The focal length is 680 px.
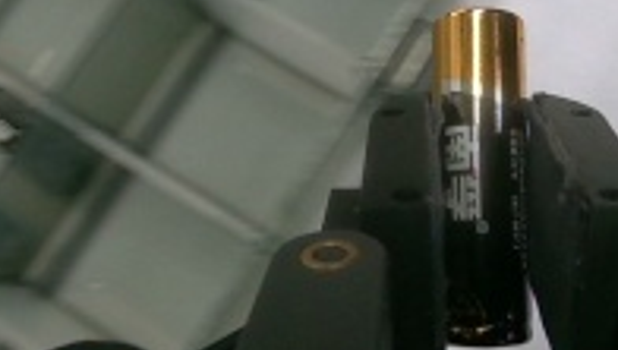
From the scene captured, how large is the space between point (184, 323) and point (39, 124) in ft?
0.21

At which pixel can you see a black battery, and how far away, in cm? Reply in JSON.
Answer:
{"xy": [480, 190], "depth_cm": 10.4}

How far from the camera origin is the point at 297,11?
218 mm

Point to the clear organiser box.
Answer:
(89,74)

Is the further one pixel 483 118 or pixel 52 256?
pixel 52 256

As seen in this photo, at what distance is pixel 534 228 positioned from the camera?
0.10 m

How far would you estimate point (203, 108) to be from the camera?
21.6 cm

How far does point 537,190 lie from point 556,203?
0.01m

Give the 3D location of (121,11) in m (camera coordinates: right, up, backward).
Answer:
(-0.045, 0.041, -0.184)

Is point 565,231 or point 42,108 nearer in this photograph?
point 565,231

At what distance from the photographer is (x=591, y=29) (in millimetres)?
199

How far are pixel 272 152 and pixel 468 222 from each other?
0.11 meters

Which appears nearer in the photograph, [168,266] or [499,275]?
[499,275]

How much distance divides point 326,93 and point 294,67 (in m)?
0.01

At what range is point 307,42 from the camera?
6.95 inches

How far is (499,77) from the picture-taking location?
0.11 m

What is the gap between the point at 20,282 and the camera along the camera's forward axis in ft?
0.69

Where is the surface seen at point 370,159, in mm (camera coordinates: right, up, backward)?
(9, 2, -95)

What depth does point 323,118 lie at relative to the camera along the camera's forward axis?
8.22 inches
